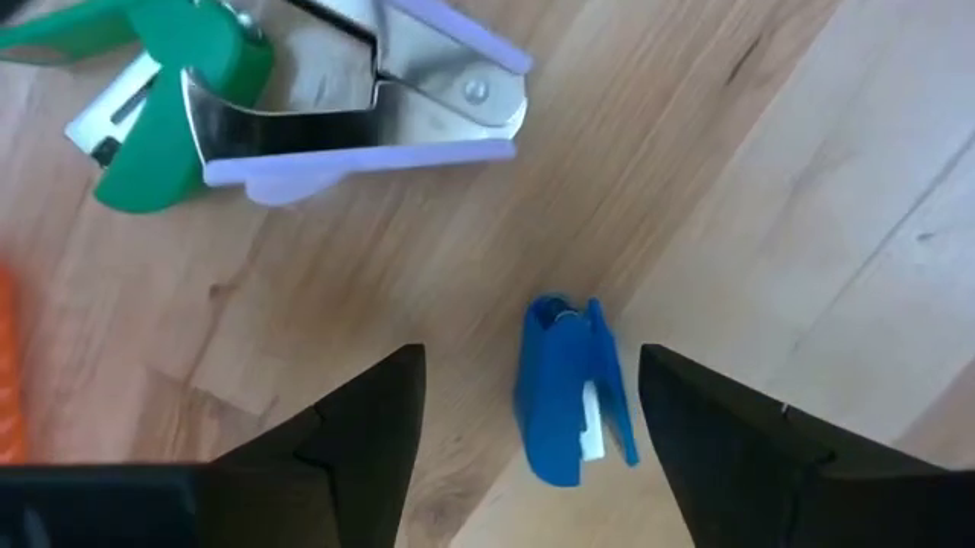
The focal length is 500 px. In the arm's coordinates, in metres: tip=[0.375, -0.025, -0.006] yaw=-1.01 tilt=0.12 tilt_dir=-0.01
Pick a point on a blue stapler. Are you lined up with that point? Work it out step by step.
Blue stapler: at (570, 390)
Spot straight below the gripper: (536, 364)
Error right in the image: about 0.006 m
Error up in the image: about -0.002 m
Image right, in the arm's axes = (cos(yaw), sin(yaw)) = (cos(-1.01), sin(-1.01)) = (0.532, -0.847)
Image up, in the arm's axes = (-sin(yaw), cos(yaw)) = (0.847, 0.532)
Move = error right * image right + error up * image up = 0.006 * (0.532, -0.847) + (-0.002) * (0.847, 0.532) = (0.001, -0.006) m
New position = tip + move = (0.375, -0.025) + (0.001, -0.006) = (0.376, -0.031) m
Distance to move = sqrt(0.001^2 + (-0.006)^2) = 0.006 m
Lined up (within 0.02 m)? 0.006 < 0.02, so yes
